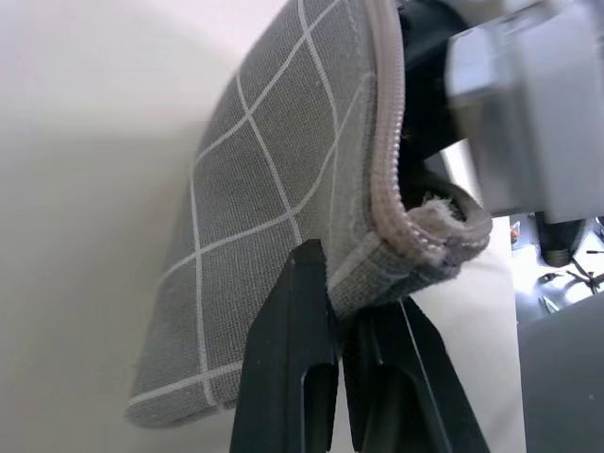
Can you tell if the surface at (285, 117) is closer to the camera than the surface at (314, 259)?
No.

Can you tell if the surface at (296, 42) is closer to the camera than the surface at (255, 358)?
No.

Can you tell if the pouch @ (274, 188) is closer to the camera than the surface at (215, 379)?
No.

